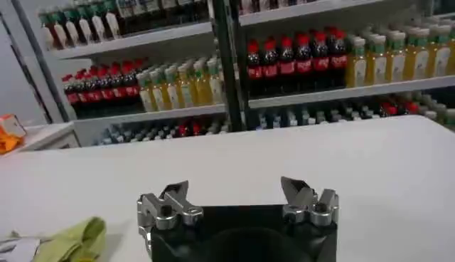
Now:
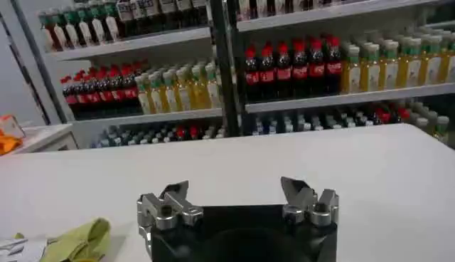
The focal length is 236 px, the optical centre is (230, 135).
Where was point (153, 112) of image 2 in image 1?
[155, 109]
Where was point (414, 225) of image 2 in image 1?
[431, 219]
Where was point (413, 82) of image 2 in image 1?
[421, 74]
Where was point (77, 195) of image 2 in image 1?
[78, 193]
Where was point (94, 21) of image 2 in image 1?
[94, 18]
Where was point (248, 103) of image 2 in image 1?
[251, 99]
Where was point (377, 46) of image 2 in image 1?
[383, 38]
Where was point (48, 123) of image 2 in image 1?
[50, 122]
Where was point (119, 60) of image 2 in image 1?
[120, 58]
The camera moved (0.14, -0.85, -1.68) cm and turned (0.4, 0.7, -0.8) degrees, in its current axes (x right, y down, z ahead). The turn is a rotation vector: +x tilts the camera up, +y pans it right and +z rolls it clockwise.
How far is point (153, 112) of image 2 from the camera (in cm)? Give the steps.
In image 1: (155, 109)
Lens distortion: small
Corrected for the turn = (155, 109) rotated by (-0.4, -0.7, 0.8) degrees = (152, 109)
Parallax in y = 109 - 112 = -3 px, too small to triangulate
Estimated depth ≈ 119.8 cm
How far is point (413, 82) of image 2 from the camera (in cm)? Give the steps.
In image 1: (421, 74)
Lens distortion: small
Corrected for the turn = (421, 74) rotated by (-0.4, -0.7, 0.8) degrees = (417, 79)
Parallax in x = 417 - 413 = 4 px, too small to triangulate
Estimated depth ≈ 97.0 cm
